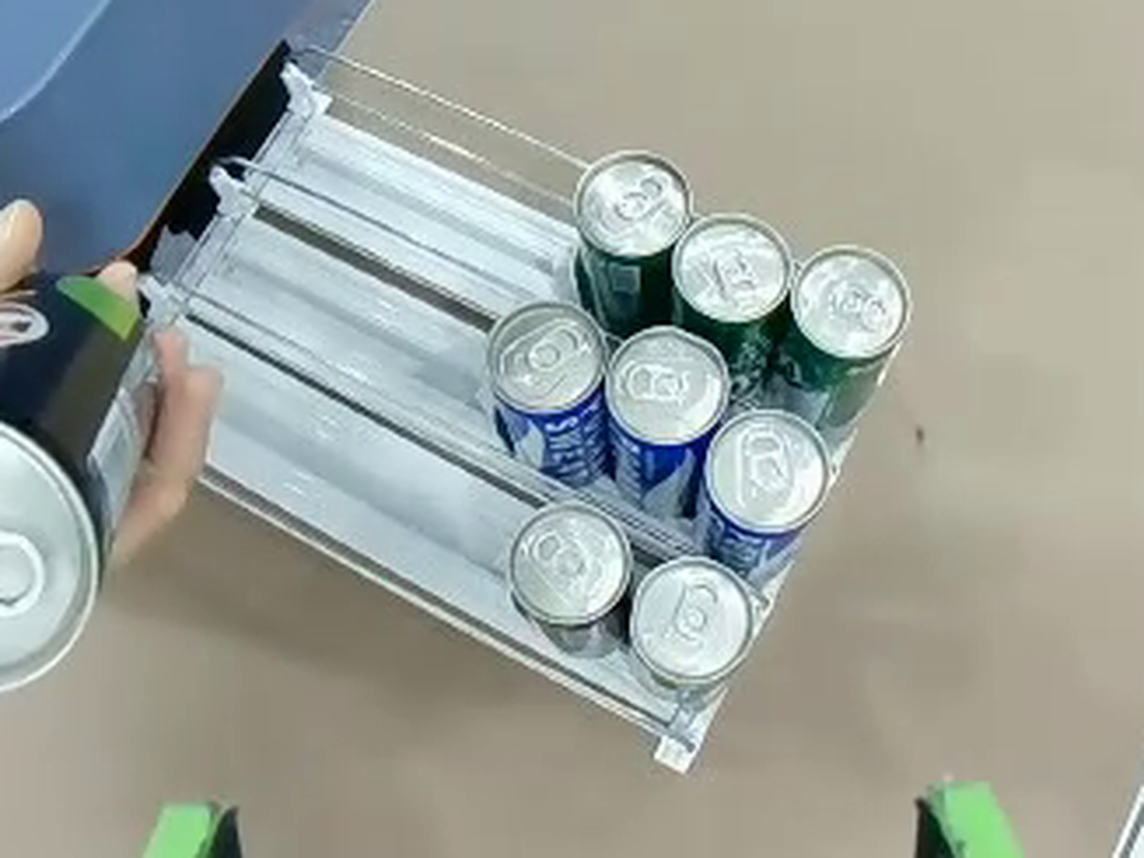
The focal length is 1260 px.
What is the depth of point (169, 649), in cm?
63.9
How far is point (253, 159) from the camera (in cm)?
72.2
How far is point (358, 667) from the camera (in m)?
0.63
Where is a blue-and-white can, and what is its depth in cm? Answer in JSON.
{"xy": [544, 355], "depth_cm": 52.8}
